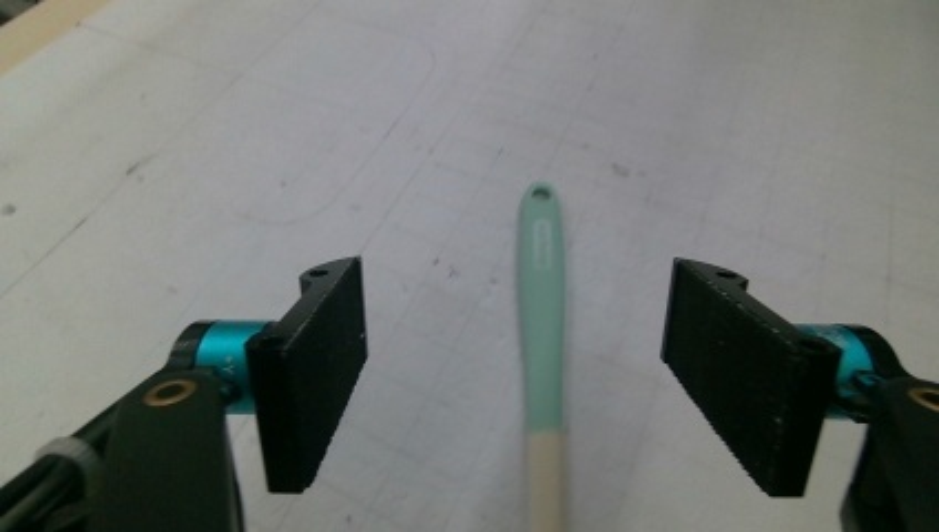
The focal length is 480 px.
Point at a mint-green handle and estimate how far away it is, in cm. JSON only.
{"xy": [539, 211], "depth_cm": 20.7}
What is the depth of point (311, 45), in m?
0.281
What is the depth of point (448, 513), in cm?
15.1
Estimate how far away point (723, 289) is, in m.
0.086
